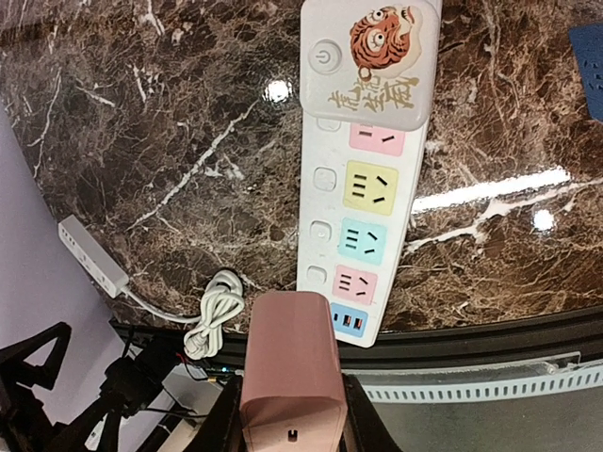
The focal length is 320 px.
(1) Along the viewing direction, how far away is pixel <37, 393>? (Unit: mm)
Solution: 450 millimeters
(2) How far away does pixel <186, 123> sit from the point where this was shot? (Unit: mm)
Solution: 277 millimeters
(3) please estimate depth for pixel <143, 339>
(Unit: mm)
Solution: 559 millimeters
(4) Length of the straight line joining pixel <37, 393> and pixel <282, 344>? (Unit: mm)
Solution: 701 millimeters
